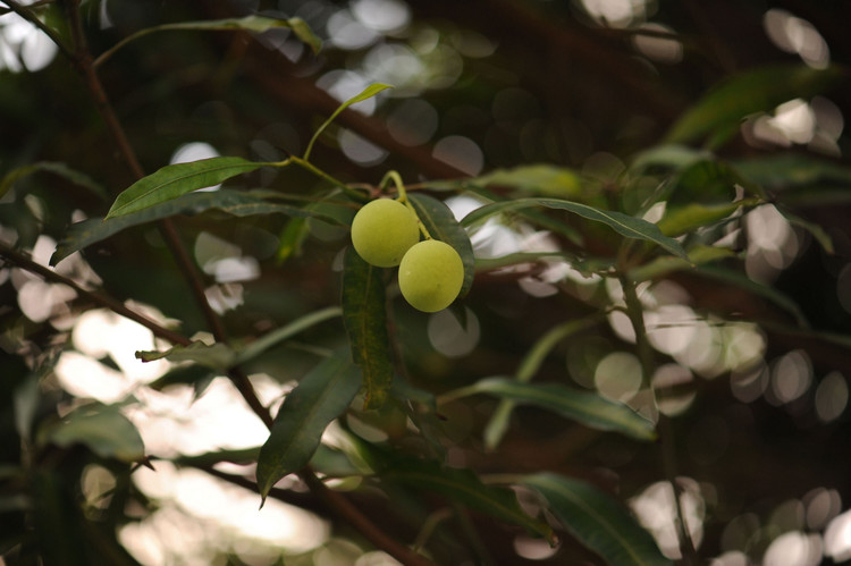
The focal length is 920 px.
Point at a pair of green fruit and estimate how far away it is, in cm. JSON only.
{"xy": [409, 253], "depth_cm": 30.0}
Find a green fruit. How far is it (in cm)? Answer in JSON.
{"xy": [431, 276], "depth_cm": 29.3}
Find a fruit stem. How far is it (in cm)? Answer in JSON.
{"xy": [403, 197], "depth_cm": 32.8}
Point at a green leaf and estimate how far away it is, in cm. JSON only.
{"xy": [170, 209], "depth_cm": 34.3}
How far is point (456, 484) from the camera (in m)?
0.391
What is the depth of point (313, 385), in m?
0.361
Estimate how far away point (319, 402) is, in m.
0.354
